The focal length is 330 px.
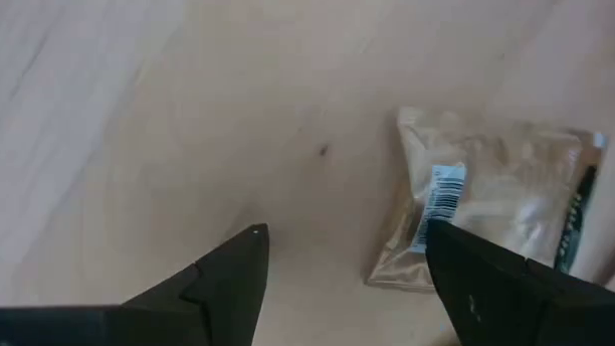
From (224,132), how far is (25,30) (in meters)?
0.051

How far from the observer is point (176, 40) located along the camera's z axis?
3.20 inches

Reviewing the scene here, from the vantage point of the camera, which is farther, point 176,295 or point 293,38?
point 293,38

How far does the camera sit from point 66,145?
3.24 inches

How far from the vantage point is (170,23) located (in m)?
0.080

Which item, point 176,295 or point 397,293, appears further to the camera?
point 397,293

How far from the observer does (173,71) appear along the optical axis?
3.24 inches

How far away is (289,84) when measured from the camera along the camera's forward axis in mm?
86

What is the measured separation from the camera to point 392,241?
0.096 m

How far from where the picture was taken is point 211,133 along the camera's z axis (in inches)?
3.38

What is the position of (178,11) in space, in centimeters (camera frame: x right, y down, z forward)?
(-3.2, -4.0, 8.0)

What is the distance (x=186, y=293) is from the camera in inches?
2.44

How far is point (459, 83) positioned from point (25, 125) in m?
0.114

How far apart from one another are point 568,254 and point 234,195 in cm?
10.7

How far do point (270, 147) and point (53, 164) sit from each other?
0.055m

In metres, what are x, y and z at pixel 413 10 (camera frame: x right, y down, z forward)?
(0.029, -0.044, 0.087)

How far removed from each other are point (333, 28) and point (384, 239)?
0.061m

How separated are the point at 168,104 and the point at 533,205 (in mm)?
109

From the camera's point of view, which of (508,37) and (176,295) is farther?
(508,37)

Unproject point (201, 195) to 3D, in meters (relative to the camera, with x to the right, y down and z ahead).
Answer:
(-0.028, 0.006, 0.088)

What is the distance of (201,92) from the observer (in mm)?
84
